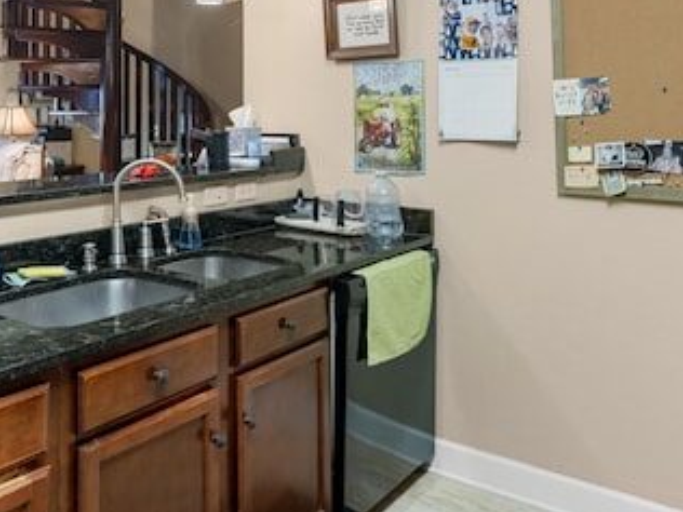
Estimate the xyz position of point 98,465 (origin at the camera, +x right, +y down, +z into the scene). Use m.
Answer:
(-0.49, 0.42, 1.47)

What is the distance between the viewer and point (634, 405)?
2349 mm

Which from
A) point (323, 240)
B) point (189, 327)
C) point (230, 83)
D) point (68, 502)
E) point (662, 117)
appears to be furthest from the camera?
point (230, 83)

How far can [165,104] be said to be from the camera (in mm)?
5753

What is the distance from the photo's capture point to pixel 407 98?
2.64m

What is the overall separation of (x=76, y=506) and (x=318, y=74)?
6.26ft

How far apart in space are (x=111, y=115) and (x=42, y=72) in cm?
102

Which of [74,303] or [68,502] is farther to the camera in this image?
[74,303]

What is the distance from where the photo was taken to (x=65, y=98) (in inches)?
230

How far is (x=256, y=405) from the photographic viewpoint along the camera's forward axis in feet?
6.25

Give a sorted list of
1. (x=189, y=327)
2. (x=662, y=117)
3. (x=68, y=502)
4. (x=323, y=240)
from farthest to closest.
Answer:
(x=323, y=240) → (x=662, y=117) → (x=189, y=327) → (x=68, y=502)

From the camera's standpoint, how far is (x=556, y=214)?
2404 millimetres

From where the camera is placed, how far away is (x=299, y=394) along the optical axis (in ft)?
6.77

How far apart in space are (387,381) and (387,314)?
10.0 inches

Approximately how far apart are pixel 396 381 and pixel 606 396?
0.67m

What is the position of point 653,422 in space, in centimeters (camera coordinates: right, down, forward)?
(96, 51, 232)

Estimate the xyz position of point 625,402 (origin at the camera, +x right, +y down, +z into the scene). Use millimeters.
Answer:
(892, 460, 2365)

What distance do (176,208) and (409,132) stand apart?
89 cm

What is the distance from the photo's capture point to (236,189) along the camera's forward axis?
268cm

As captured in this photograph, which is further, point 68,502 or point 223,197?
point 223,197

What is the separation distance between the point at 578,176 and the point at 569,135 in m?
0.13

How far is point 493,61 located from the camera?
2.43 m

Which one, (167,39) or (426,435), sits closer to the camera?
(426,435)
